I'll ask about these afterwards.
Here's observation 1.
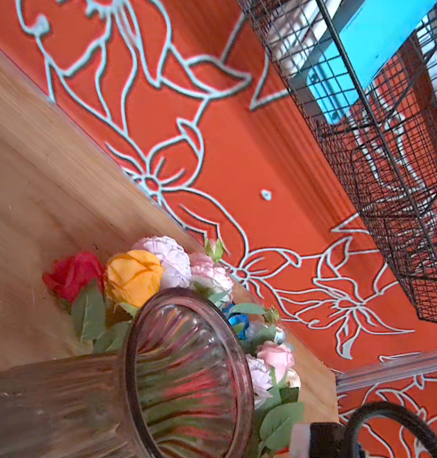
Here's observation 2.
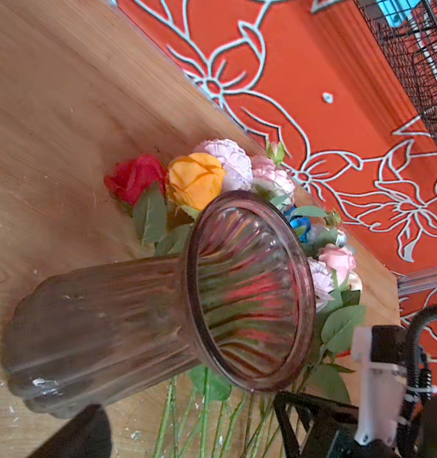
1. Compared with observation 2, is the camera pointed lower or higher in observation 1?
higher
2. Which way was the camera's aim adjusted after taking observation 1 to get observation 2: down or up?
down
